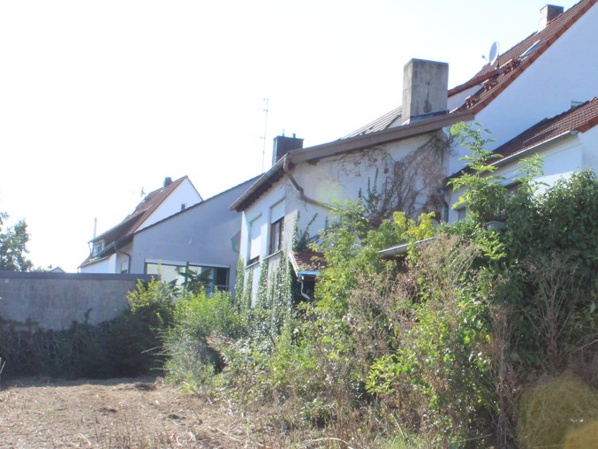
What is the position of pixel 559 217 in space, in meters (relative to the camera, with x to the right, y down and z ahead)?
(2.48, -0.07, 7.68)

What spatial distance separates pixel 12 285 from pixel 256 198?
742 centimetres

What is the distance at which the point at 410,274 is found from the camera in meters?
8.68

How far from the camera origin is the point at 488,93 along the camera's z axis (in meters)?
16.9

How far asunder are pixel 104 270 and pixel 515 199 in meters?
38.5

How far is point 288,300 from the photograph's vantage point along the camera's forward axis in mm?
16266

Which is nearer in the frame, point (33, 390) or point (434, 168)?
point (434, 168)

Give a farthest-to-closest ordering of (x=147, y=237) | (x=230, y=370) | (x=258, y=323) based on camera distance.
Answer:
(x=147, y=237) > (x=258, y=323) > (x=230, y=370)

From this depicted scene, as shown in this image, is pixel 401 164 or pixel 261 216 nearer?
pixel 401 164

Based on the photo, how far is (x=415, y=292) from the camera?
905 centimetres

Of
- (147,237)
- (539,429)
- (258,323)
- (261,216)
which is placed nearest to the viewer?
(539,429)

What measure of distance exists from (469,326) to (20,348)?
723 inches

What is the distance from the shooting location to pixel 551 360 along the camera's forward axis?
23.5 feet

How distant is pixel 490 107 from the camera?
55.7 ft

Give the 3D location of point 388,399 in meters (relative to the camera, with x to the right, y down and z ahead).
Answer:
(0.97, 1.91, 8.91)

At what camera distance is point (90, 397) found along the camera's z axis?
17.0 m

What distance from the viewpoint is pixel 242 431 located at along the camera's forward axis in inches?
416

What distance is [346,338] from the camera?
33.3 feet

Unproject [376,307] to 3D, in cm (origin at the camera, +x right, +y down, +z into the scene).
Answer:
(90, 96, 959)

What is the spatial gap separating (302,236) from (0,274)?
1091cm

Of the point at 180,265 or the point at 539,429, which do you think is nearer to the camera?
the point at 539,429

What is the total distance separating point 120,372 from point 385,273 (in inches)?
598

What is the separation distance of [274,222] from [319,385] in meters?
9.85
